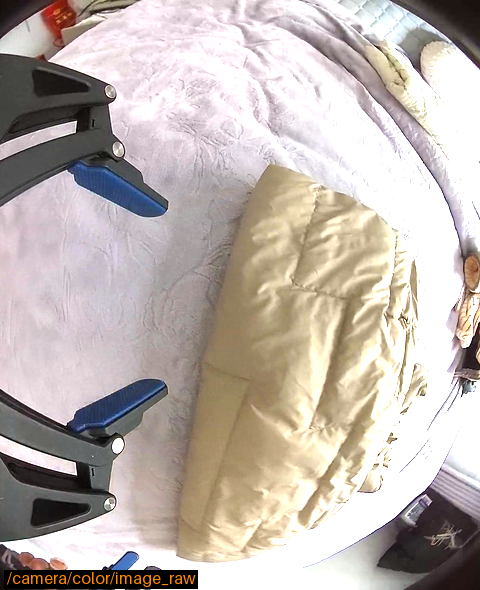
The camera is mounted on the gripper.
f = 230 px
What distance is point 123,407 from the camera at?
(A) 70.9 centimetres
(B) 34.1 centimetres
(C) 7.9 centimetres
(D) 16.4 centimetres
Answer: (C)
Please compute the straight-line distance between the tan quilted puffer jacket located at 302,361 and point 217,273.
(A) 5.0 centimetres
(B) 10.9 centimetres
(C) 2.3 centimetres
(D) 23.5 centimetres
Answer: (B)
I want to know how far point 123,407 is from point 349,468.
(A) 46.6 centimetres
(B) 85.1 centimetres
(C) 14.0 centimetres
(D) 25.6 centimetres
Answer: (D)
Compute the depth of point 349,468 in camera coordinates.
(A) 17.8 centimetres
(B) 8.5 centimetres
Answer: (A)
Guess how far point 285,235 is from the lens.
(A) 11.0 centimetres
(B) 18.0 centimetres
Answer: (B)
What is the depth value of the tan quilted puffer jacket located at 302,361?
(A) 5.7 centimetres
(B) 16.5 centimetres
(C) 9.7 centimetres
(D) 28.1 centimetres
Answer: (B)
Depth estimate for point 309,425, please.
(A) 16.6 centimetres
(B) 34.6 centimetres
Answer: (A)
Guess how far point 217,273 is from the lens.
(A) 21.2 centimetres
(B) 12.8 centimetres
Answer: (A)
